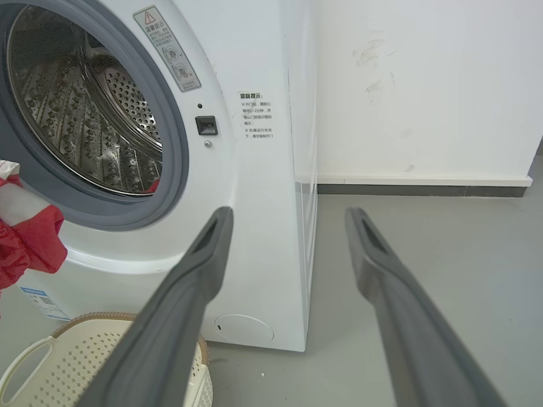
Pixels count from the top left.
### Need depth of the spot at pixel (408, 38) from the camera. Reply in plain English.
The spot at pixel (408, 38) is at a depth of 715 millimetres.

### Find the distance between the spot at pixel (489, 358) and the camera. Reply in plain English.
Relative to the camera, the spot at pixel (489, 358) sits at a depth of 517 millimetres.

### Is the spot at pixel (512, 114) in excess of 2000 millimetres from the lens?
No.

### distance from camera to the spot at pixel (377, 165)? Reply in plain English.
As far as I can tell, the spot at pixel (377, 165) is 939 millimetres from the camera.

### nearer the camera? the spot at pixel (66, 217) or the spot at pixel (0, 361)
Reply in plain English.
Comparing how far the spot at pixel (66, 217) and the spot at pixel (0, 361) are from the camera, the nearer is the spot at pixel (66, 217).

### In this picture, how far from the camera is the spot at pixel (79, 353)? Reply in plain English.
The spot at pixel (79, 353) sits 544 millimetres from the camera.

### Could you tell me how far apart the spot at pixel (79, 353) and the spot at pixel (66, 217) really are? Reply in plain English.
The distance separating the spot at pixel (79, 353) and the spot at pixel (66, 217) is roughly 273 millimetres.

